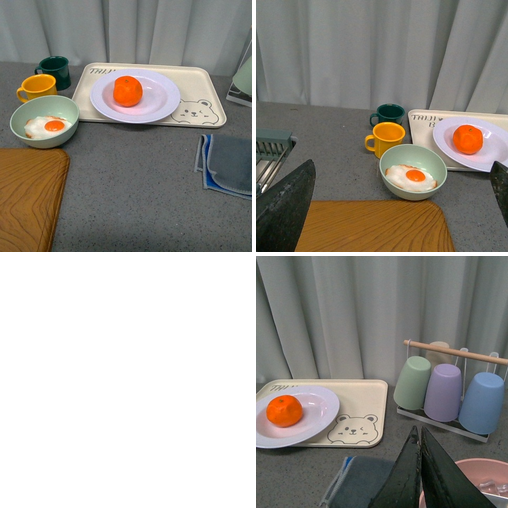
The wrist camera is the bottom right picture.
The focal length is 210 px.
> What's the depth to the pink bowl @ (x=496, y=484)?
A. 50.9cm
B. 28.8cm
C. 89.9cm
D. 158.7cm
B.
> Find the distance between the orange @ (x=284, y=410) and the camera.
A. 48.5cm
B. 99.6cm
A.
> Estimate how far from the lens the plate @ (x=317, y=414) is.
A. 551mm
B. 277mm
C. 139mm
A.
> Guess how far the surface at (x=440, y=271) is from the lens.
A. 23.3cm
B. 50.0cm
B.
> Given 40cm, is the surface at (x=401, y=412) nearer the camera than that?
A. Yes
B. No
B.
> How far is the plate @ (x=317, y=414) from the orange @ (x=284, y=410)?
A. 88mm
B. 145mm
A.
